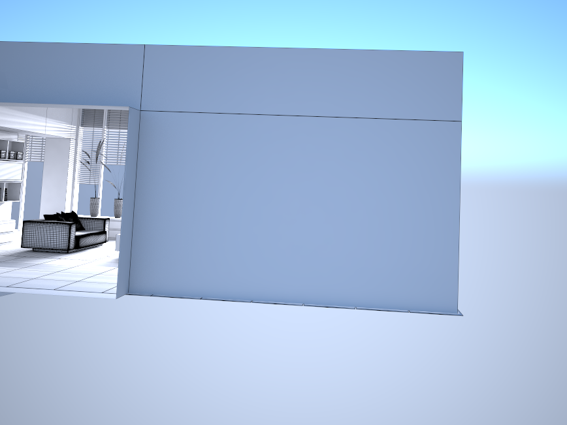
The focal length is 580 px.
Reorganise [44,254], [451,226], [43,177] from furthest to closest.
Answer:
1. [43,177]
2. [44,254]
3. [451,226]

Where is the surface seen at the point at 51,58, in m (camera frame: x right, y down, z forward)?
(-2.93, -1.94, 7.19)

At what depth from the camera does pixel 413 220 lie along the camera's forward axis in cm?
675

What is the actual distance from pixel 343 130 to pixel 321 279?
1.77 metres

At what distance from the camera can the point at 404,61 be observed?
668 cm

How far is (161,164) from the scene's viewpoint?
7083 millimetres

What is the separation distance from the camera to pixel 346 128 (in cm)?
680

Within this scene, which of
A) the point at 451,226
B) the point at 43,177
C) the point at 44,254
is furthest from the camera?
the point at 43,177

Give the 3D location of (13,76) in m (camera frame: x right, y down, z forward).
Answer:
(-3.43, -1.72, 7.27)

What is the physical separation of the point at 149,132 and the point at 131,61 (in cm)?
94

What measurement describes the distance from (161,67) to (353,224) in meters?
3.04

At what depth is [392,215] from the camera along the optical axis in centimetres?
678

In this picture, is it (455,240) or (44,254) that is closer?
(455,240)

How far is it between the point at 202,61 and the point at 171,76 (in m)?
0.42

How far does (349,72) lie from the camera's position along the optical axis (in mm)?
6760

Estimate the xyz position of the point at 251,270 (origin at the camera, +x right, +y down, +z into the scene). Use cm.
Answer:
(-37, 68, 701)

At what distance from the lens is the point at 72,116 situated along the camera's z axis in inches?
527

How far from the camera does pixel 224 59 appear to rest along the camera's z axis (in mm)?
6934

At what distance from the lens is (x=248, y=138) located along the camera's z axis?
22.8ft

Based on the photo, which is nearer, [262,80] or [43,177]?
[262,80]

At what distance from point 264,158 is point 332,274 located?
1.59 m

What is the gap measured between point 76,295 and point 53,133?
6.82 m
